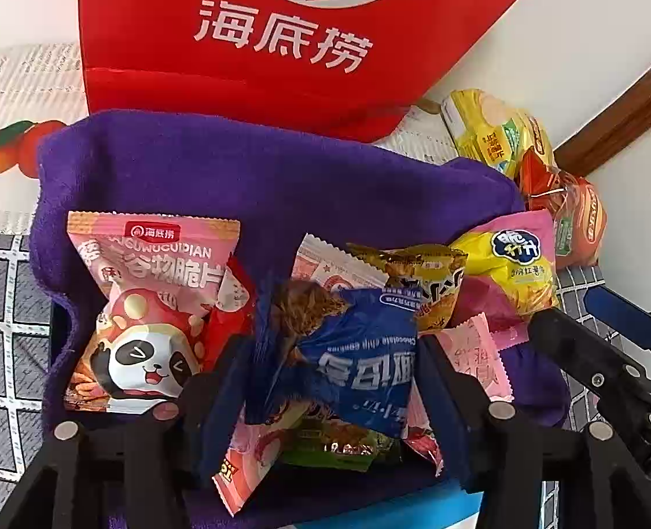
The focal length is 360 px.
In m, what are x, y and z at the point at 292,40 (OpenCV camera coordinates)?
(-0.018, -0.118, 0.162)

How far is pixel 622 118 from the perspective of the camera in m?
0.404

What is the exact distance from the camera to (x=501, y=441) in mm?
66

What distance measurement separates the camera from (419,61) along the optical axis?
185mm

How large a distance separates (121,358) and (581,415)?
40.2 cm

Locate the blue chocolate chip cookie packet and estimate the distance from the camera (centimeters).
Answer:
(357, 359), 10.9 centimeters

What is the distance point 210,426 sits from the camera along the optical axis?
76 millimetres

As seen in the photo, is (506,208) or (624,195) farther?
(624,195)

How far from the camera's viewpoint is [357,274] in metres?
0.147

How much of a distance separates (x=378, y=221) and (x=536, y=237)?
11.9 cm

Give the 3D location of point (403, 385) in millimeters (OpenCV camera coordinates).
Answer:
(25, 40, 111)

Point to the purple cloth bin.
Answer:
(282,173)

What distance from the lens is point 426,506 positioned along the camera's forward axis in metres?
0.131

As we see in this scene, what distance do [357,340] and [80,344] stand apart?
0.349 feet

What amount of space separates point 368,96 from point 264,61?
0.073 m

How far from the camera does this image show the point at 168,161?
18.0cm

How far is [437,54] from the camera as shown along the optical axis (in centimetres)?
18.0

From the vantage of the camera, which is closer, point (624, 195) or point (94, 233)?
point (94, 233)

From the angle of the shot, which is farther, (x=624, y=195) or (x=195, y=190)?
(x=624, y=195)
